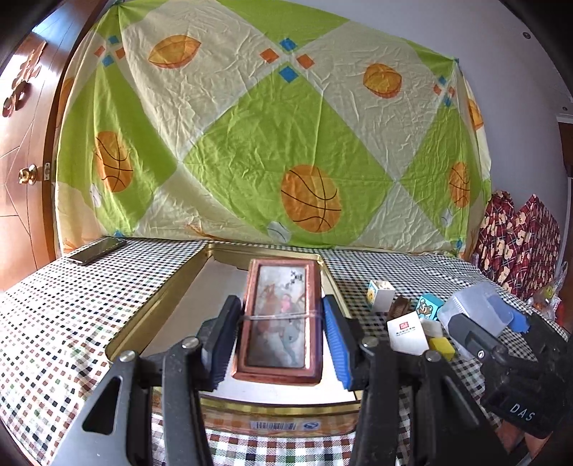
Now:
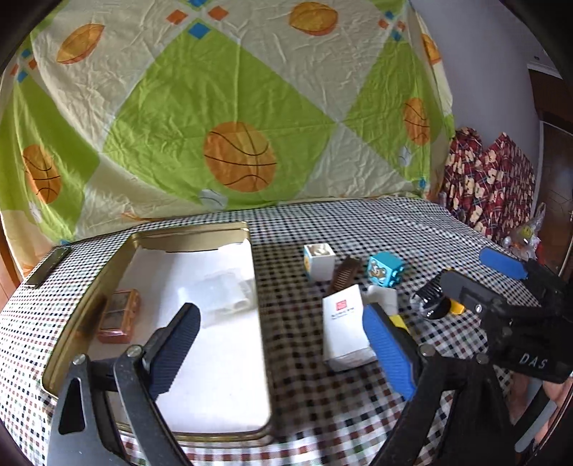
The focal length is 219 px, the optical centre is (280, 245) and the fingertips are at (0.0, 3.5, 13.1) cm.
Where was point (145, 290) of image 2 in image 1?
[215, 298]
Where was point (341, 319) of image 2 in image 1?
[404, 335]
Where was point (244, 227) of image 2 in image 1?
[318, 260]
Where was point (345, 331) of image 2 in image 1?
[409, 344]
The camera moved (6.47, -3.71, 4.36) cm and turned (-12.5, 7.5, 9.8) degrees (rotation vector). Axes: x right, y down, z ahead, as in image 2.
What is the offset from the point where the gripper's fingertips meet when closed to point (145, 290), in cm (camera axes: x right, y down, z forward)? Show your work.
Match in image 1: (215, 298)
Lens distortion: too large to triangulate
Estimated depth ≈ 24.5 cm
Right of the camera ≈ -17.7 cm
Down from the camera ≈ 6.0 cm
From the fingertips = (right, down, depth) − fingertips = (-17.7, 6.0, 24.5) − (0.0, 3.5, 13.1) = (-17.7, 2.5, 11.4) cm
Is that point where the fingertips would close? no
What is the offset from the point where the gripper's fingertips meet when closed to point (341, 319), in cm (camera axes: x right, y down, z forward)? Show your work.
Match in image 1: (404, 335)
Lens distortion: too large to triangulate
Estimated depth ≈ 18.6 cm
Right of the camera ≈ 5.6 cm
Down from the camera ≈ 6.7 cm
From the fingertips = (right, down, depth) − fingertips = (5.6, 6.7, 18.6) − (0.0, 3.5, 13.1) = (5.6, 3.2, 5.5) cm
Is that point where the fingertips would close? no
